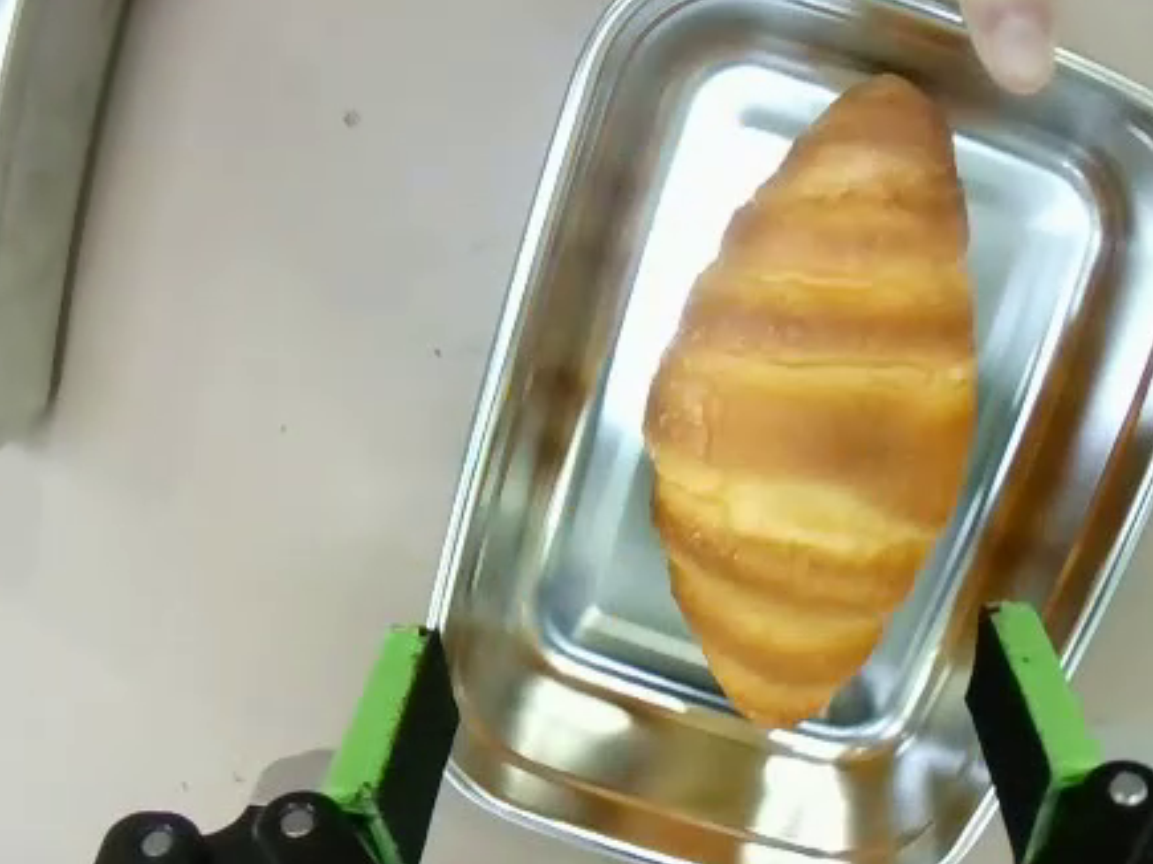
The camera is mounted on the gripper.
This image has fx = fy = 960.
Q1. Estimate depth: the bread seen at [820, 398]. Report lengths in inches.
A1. About 7.0 in from the camera.

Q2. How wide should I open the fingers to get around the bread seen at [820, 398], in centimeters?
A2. Just about 6.6 cm.

